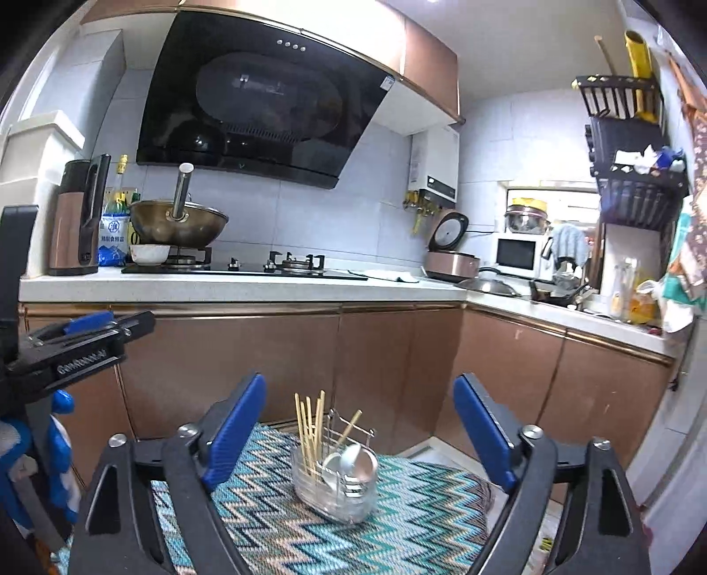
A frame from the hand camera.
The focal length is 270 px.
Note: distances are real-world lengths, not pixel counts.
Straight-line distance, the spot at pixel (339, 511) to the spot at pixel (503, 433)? 39.1cm
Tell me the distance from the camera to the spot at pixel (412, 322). 90.1cm
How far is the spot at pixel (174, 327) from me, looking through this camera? 46.9cm
